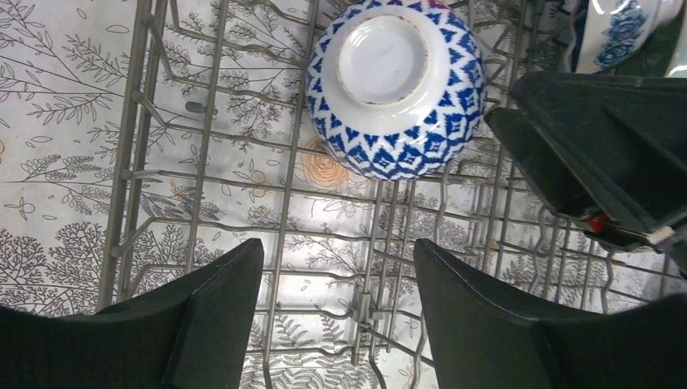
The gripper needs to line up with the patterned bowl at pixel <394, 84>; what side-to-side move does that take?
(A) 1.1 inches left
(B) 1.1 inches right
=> B
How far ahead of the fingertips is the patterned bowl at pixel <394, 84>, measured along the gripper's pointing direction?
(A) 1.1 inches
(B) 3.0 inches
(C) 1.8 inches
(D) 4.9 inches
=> B
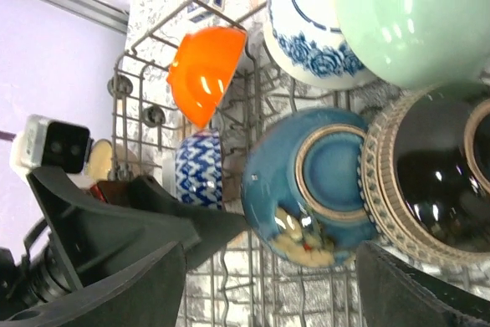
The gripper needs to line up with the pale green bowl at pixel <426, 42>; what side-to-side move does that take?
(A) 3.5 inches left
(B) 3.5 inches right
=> B
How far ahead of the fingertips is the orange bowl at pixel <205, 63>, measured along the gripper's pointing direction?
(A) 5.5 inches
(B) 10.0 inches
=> B
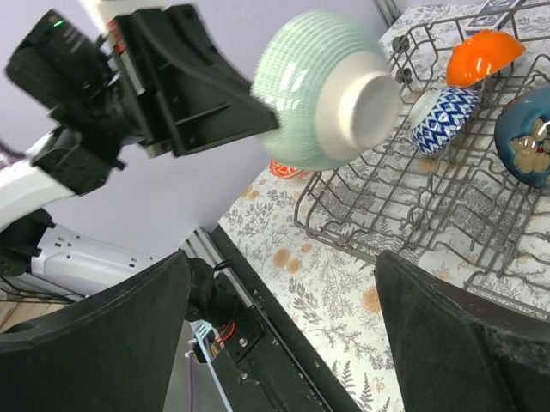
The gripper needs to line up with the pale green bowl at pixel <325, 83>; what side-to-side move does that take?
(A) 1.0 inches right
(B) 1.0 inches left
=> A
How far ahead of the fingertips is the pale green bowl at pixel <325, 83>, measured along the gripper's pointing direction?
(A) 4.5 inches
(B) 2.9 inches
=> A
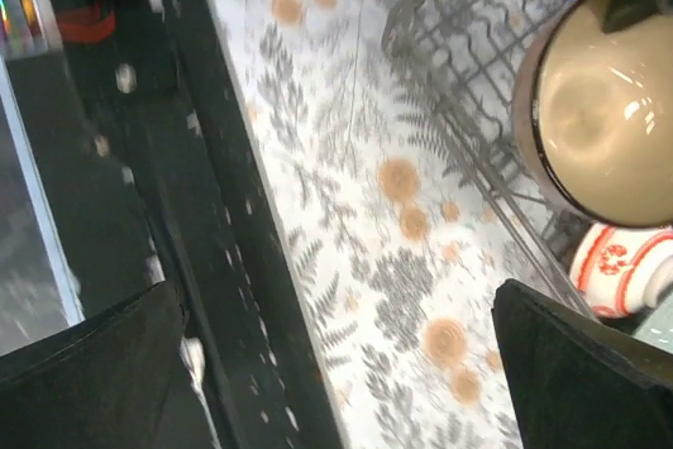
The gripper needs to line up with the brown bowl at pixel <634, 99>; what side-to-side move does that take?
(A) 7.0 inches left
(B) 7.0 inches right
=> B
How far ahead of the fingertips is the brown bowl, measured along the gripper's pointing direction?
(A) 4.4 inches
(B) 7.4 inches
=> B
